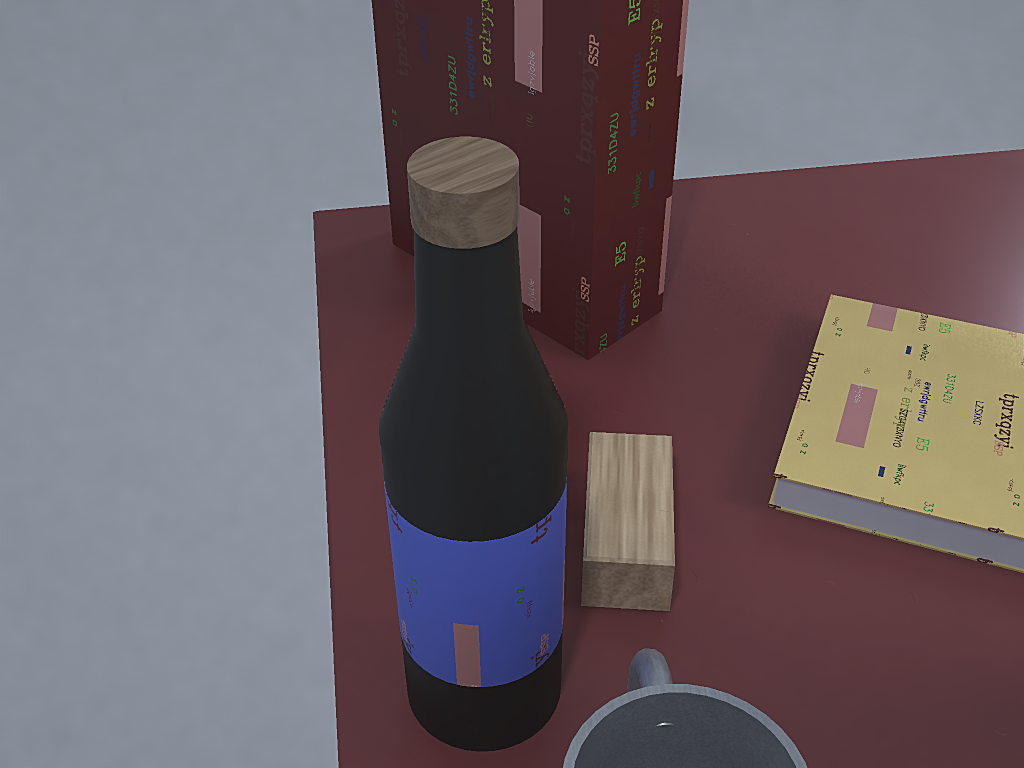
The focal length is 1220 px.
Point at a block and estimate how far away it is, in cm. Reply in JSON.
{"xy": [629, 522], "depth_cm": 49.8}
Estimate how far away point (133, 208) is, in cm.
220.9
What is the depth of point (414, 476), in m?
0.367
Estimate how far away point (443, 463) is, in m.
0.361
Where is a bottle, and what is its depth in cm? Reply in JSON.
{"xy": [475, 464], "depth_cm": 36.0}
